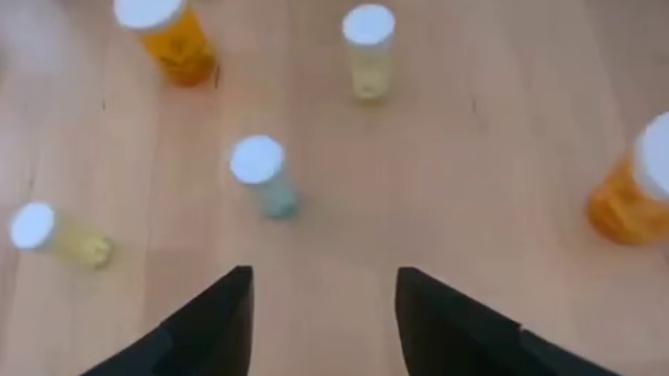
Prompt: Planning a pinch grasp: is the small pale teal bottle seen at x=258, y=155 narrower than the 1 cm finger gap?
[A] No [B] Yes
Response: A

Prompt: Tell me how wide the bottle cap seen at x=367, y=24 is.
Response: 3 cm.

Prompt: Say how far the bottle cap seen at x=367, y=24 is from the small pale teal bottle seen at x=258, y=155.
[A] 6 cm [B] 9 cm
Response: B

